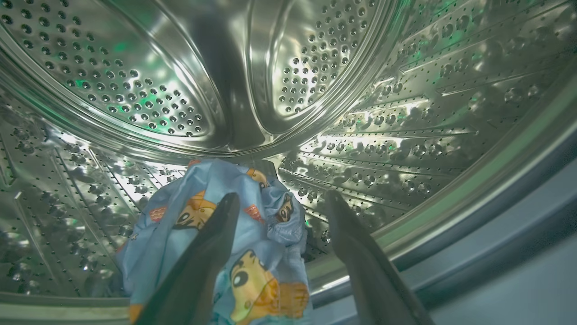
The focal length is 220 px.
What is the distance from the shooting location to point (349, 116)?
0.327 metres

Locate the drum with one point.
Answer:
[135, 90]

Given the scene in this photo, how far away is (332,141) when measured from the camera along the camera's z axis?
1.077ft
